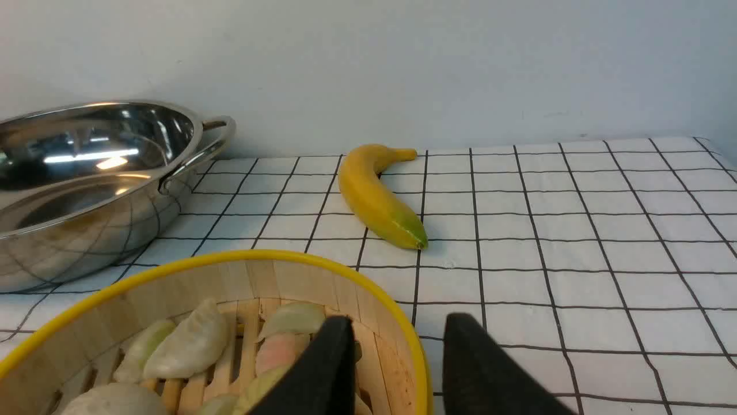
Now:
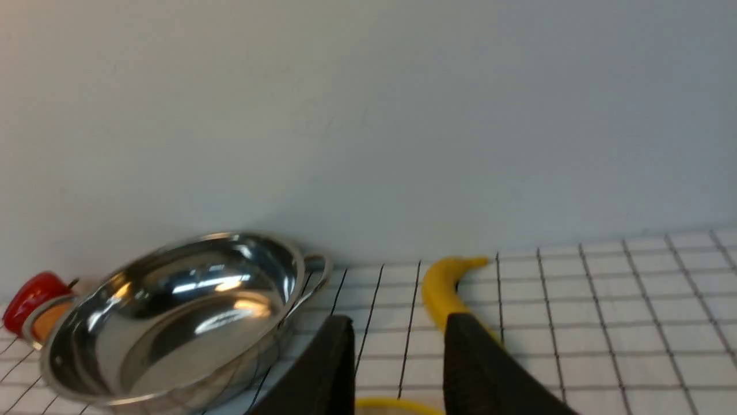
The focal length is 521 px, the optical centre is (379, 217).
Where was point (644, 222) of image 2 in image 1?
[583, 123]
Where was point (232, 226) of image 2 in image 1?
[123, 92]
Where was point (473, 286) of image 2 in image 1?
[397, 176]
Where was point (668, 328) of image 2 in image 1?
[597, 217]
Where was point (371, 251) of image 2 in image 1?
[286, 137]
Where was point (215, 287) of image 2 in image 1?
[97, 163]
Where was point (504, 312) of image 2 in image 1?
[427, 199]
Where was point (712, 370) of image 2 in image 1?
[643, 256]
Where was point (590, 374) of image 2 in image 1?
[512, 256]
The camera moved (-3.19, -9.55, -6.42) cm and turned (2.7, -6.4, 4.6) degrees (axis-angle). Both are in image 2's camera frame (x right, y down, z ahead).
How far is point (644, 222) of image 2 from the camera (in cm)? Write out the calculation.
Same point in image 1: (583, 123)
Lens distortion: small
Corrected for the turn = (583, 123) rotated by (-2.7, 6.4, -4.6) degrees = (644, 125)
Disparity in y = 125 − 222 = -97 px
Pixels from centre = 125 − 217 = -92 px
Depth = (focal length × move down − pixels from centre × move ahead) ÷ disparity = (521 × (-9.55) − (-92) × (-6.42)) ÷ (-97) = (-4975.55 − 590.64) ÷ (-97) = -5566.19 ÷ (-97) = 57.4 cm
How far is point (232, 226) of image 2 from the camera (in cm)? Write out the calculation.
Same point in image 1: (123, 92)
Lens distortion: small
Corrected for the turn = (123, 92) rotated by (-2.7, 6.4, -4.6) degrees = (186, 140)
Disparity in y = 140 − 226 = -86 px
Pixels from centre = 140 − 217 = -77 px
Depth = (focal length × move down − pixels from centre × move ahead) ÷ disparity = (521 × (-9.55) − (-77) × (-6.42)) ÷ (-86) = (-4975.55 − 494.34) ÷ (-86) = -5469.89 ÷ (-86) = 63.6 cm
